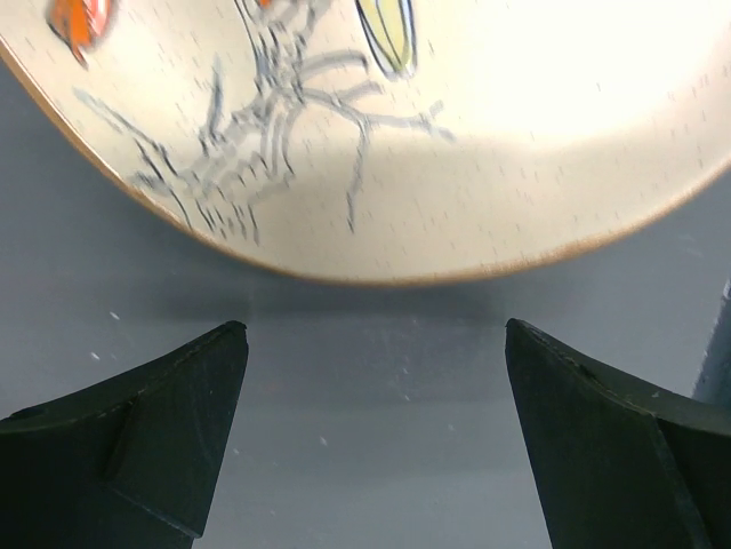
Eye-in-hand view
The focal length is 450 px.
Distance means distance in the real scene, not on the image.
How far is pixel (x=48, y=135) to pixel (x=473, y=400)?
0.167 metres
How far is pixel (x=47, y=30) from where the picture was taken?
0.097 metres
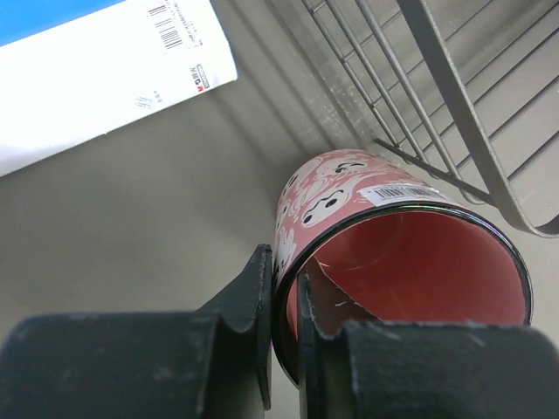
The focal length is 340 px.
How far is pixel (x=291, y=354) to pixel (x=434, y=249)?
0.083 metres
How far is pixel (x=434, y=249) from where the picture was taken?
0.155 metres
